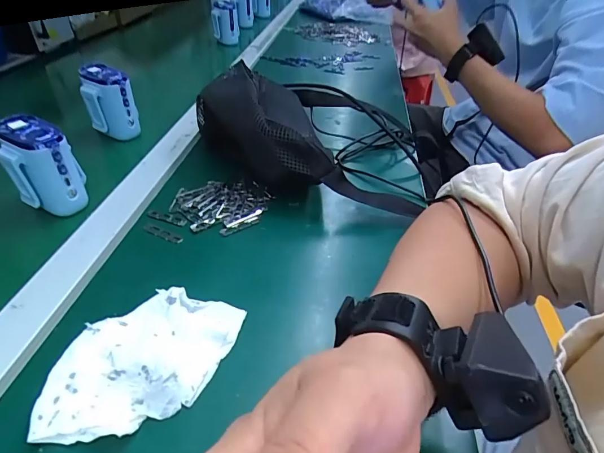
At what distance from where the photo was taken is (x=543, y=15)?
0.64 meters

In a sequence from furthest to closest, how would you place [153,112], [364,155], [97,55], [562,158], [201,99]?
[153,112]
[97,55]
[364,155]
[201,99]
[562,158]

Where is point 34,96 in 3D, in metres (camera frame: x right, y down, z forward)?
(-0.541, -0.264, 0.771)

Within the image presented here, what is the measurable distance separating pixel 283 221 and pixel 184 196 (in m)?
0.11

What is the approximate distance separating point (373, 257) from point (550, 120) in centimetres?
43.7

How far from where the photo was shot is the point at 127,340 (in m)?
0.26

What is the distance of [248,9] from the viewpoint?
3.615 ft

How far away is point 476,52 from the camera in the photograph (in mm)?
617

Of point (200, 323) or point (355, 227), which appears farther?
point (355, 227)

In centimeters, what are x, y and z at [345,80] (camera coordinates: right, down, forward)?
(8.9, -29.6, 77.3)

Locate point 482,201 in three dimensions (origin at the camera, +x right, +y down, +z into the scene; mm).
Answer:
(132, -18, 278)

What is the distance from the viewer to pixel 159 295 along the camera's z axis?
27.9 centimetres

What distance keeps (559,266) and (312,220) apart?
0.714 ft

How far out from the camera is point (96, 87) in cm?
47.3

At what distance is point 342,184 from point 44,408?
29.2 centimetres

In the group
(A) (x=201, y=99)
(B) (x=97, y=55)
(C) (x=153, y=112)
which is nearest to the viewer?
(A) (x=201, y=99)

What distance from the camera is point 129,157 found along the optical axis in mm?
544

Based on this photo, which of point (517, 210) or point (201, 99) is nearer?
point (517, 210)

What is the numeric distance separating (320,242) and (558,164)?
200 mm

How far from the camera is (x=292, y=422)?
4.52 inches

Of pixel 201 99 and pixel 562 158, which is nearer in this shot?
pixel 562 158

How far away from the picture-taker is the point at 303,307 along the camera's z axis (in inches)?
12.01

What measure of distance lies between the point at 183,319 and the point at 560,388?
0.759ft
